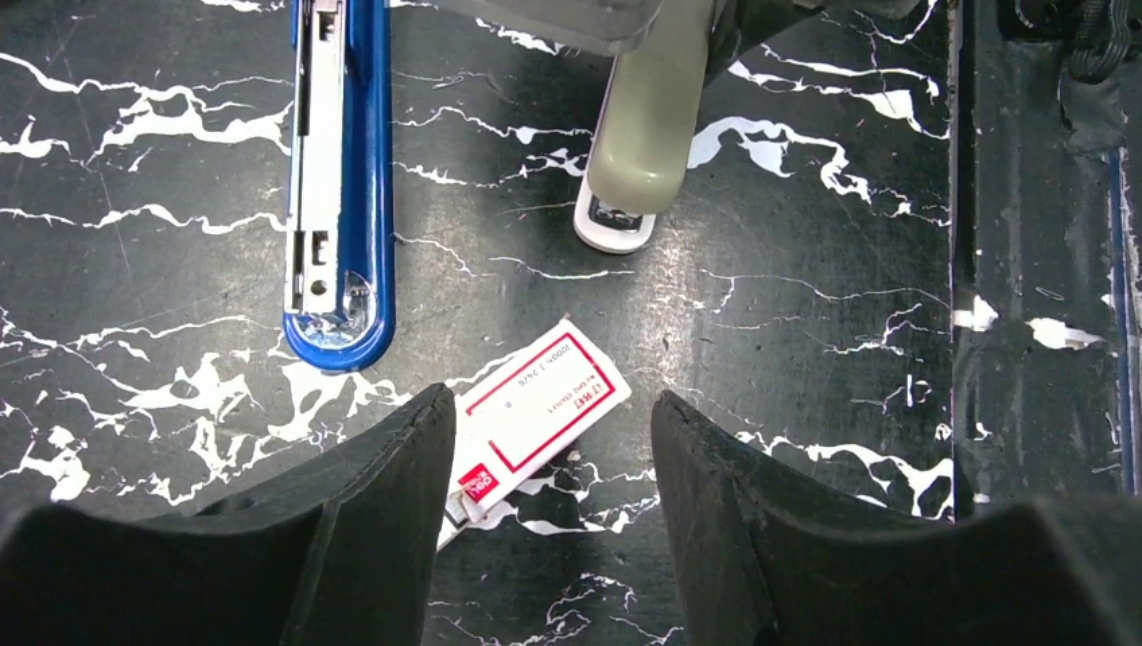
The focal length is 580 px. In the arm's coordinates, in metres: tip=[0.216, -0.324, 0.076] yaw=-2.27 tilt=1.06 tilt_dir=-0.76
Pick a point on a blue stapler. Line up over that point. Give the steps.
Blue stapler: at (338, 323)
Where the gripper would land: (541, 404)
Error right in the image: about -0.067 m
Error up in the image: about 0.026 m
Image right, in the arm's axes = (cos(yaw), sin(yaw)) = (cos(-2.27), sin(-2.27)) = (-0.644, -0.765)
Image up, in the arm's axes = (-sin(yaw), cos(yaw)) = (0.765, -0.644)
Move = error right * image right + error up * image up = -0.067 * (-0.644, -0.765) + 0.026 * (0.765, -0.644) = (0.063, 0.035) m
New position = tip + move = (0.216, -0.324) + (0.063, 0.035) = (0.279, -0.289) m
Length of the move = sqrt(0.063^2 + 0.035^2) = 0.072 m
Lined up before the move (within 0.02 m)? 0.072 >= 0.02, so no
